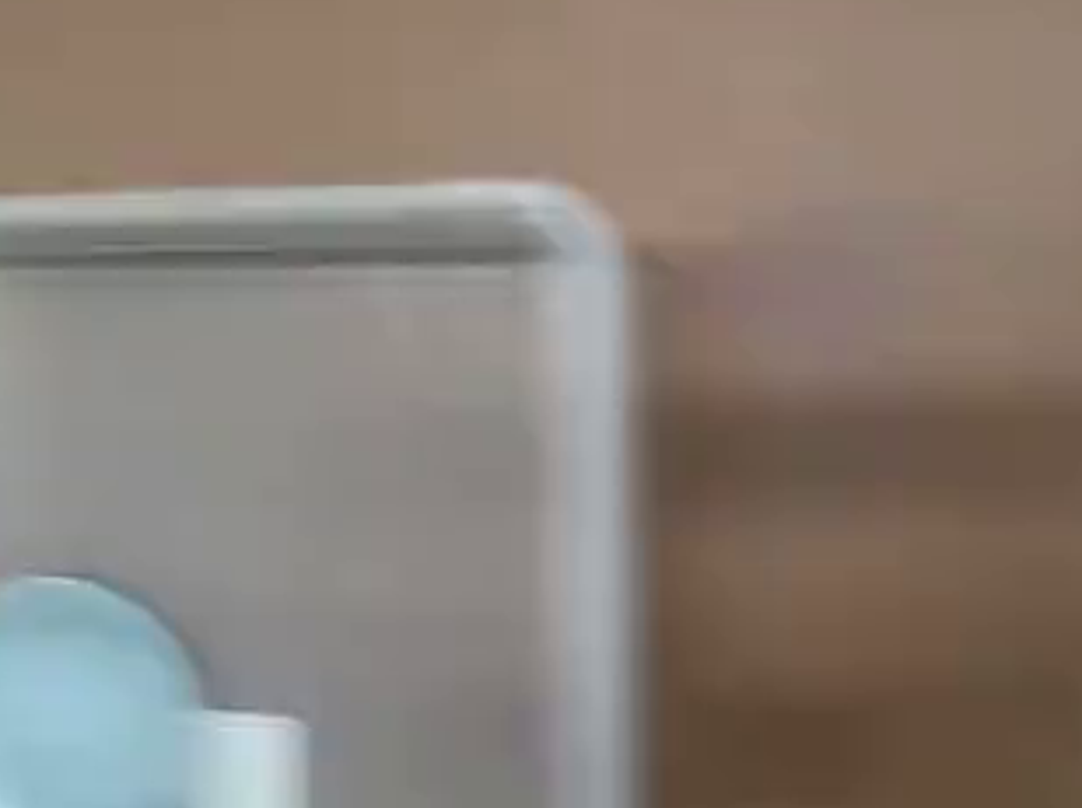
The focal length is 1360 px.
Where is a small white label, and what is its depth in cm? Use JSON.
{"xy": [239, 785], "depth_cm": 39.1}
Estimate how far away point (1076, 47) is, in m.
0.325
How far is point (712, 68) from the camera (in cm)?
33.7
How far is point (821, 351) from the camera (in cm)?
34.7
